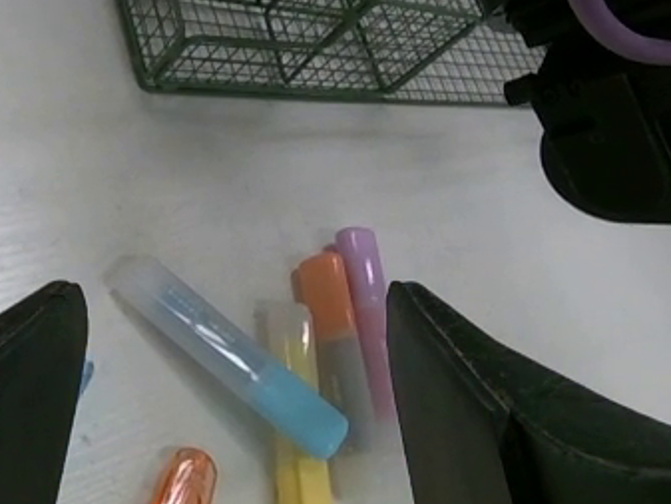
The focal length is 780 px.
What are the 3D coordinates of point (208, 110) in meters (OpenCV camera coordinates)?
(-0.068, -0.075, 0.409)

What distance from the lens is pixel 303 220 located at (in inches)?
16.50

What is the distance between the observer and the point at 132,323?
1.097 ft

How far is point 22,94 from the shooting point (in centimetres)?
34.3

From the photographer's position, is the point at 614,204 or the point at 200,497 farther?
the point at 200,497

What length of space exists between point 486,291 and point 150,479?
9.90 inches

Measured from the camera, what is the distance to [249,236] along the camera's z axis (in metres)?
0.392

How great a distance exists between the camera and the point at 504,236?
522 millimetres

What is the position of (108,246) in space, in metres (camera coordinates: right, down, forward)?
(-0.102, -0.003, 0.341)

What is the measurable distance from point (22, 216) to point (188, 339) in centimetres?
8.8

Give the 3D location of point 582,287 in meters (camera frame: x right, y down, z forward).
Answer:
(0.168, 0.024, 0.551)

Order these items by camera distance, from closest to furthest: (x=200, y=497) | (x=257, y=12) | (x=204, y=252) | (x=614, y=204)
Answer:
(x=614, y=204)
(x=200, y=497)
(x=204, y=252)
(x=257, y=12)

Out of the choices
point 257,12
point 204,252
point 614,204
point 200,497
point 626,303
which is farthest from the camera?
point 626,303

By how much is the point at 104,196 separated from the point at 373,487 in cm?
18.6

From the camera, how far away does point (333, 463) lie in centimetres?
36.2

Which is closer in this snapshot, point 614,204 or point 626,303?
point 614,204

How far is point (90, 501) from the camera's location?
0.294 m

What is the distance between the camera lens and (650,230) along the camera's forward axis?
643 millimetres

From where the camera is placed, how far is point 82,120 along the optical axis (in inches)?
14.09

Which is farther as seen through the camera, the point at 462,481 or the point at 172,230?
the point at 172,230

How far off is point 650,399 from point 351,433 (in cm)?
26.7

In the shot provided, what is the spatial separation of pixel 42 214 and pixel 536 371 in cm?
27.5

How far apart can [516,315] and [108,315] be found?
0.268 m
